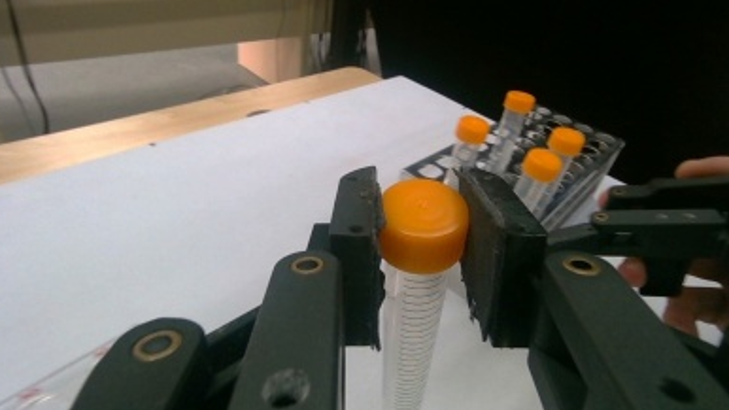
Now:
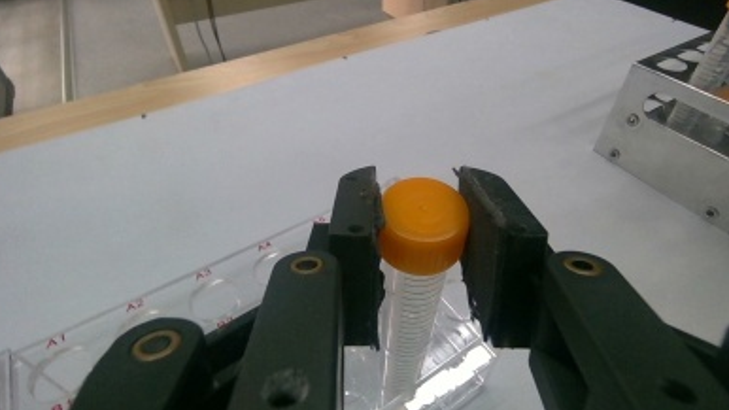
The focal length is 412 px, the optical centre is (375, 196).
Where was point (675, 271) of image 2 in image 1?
[439, 353]
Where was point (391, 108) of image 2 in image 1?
[197, 202]
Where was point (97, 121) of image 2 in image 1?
out of view
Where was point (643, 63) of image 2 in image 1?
[409, 168]
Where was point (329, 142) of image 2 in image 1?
[119, 246]
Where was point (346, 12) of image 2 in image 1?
[199, 63]
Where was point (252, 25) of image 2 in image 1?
[86, 71]
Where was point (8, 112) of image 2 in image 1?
out of view
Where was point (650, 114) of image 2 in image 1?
hidden
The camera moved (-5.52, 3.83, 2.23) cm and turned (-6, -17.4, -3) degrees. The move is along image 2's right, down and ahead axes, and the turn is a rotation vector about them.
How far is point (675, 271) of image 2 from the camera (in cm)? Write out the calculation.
Same point in image 1: (439, 353)
Lens distortion: small
Corrected for the turn = (439, 353) rotated by (6, 17.4, 3) degrees = (565, 324)
Shift in x = 565 - 675 = -110 px
Pixels from centre = 565 - 375 = 190 px
Depth = (focal length * move right - pixels from centre * move ahead) / shift = (412 * (-5.52) - 190 * 2.23) / (-110) = (-2274.24 - 423.7) / (-110) = -2697.94 / (-110) = 24.5 cm
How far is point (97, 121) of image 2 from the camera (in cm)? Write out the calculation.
Same point in image 1: out of view, so can't triangulate
Depth by eye ≈ 38.2 cm
